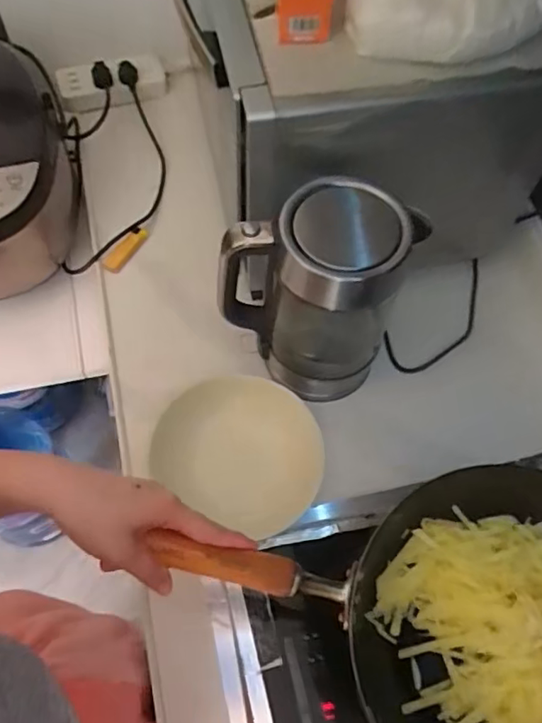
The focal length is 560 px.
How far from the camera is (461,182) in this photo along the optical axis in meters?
0.658

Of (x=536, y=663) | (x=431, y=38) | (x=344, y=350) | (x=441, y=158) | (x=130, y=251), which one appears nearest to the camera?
(x=536, y=663)

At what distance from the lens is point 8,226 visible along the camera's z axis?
0.671 m

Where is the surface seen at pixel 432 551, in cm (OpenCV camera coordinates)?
(15.7, 18.9, 52.6)

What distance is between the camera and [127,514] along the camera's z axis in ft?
1.289

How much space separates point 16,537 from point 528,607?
111.8 cm

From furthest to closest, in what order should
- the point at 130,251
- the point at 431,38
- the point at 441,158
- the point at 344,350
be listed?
the point at 130,251 > the point at 344,350 > the point at 441,158 > the point at 431,38

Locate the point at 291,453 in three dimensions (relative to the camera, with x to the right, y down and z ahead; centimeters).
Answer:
(2.5, 11.8, 66.8)

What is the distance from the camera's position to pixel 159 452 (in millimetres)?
680

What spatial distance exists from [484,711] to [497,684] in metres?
0.026

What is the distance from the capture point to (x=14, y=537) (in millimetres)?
1231

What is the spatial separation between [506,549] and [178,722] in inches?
31.71

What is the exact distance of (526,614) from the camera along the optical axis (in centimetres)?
49.6

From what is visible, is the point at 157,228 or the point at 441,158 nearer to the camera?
the point at 441,158

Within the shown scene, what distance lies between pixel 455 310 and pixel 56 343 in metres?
0.543

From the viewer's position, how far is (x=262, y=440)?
67.0 centimetres

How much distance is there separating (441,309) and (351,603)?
395mm

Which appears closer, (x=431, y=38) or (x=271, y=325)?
(x=431, y=38)

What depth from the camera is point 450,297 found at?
0.705 m

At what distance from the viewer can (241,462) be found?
677 mm

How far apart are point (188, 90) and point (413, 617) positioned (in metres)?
0.877

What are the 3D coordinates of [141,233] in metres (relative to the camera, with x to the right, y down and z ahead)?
(-0.182, -0.172, 0.807)

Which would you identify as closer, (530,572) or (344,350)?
(530,572)
